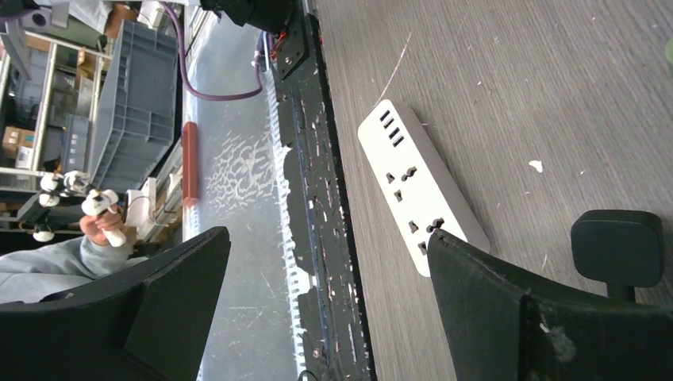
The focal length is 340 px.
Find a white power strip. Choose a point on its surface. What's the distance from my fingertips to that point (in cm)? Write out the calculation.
Where the fingertips would meet: at (325, 236), depth ≈ 14.9 cm
White power strip: at (428, 205), depth ≈ 26.3 cm
Ahead = object depth − fingertip depth = 26.3 − 14.9 = 11.4 cm
Right of the fingertips ≈ 7.7 cm
Down from the fingertips ≈ -0.9 cm
Straight-line distance = √(ahead² + right² + down²) = √(11.4² + 7.7² + (-0.9)²) = 13.8 cm
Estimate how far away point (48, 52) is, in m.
3.524
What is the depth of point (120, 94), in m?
1.008
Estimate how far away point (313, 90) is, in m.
0.460
